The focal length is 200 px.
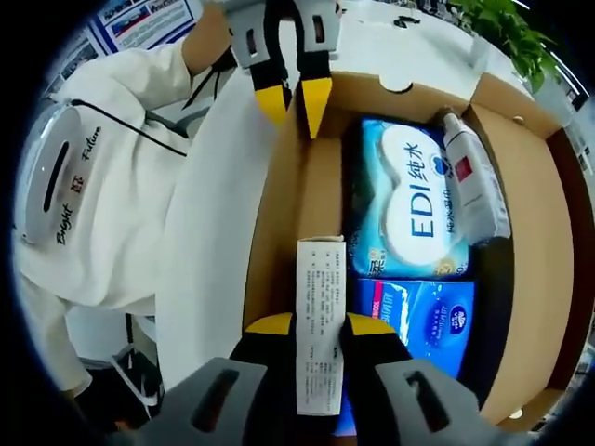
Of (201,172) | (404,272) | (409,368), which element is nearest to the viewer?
(409,368)

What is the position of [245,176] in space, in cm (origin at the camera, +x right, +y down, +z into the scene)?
(-7.5, -5.6, 20.4)

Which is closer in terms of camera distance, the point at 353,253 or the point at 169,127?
the point at 353,253

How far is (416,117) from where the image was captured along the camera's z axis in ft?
0.473

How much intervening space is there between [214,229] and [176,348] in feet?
0.520

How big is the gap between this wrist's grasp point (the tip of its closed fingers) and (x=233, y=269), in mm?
103

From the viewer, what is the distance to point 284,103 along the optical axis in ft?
0.386

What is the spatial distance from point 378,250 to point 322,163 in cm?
11.6

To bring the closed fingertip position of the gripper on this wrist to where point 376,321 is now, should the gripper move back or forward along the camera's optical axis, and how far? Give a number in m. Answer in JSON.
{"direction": "back", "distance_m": 0.035}

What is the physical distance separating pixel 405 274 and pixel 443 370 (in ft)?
0.275

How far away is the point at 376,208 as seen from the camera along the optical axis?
0.412 feet

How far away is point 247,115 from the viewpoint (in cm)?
23.1

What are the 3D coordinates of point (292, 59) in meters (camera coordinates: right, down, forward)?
(-0.040, -0.313, 0.267)

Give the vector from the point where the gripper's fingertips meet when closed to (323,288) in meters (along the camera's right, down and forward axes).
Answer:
(-0.006, -0.021, -0.025)

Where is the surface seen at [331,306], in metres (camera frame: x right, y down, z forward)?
(0.010, 0.043, 0.100)

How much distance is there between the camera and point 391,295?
10.7 cm

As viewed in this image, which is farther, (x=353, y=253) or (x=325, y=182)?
(x=325, y=182)

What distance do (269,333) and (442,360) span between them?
11.8 cm

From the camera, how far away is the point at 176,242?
0.188 m

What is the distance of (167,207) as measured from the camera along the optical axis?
0.662 ft

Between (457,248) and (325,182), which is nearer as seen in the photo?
(457,248)

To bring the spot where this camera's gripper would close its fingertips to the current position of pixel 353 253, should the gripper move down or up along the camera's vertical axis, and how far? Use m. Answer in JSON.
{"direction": "up", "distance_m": 0.037}

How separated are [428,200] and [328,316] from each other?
0.099 meters

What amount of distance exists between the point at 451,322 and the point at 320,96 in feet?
0.587

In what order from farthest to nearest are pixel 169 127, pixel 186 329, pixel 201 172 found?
pixel 169 127, pixel 201 172, pixel 186 329

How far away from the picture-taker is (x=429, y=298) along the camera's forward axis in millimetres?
103

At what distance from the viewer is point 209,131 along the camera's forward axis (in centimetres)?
22.9
